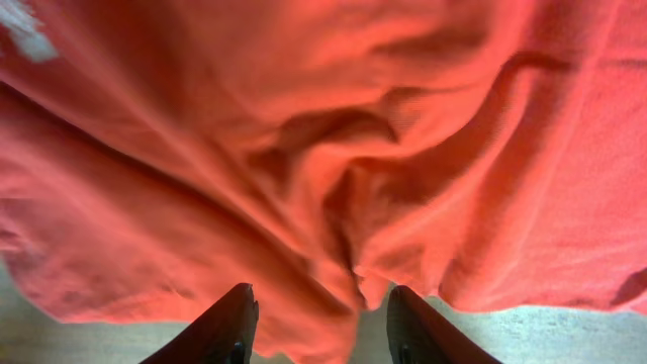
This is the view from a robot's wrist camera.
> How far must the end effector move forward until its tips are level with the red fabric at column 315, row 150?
3.0 inches.
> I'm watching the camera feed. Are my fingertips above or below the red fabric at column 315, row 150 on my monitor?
Below.
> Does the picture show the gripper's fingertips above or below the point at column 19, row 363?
Above.
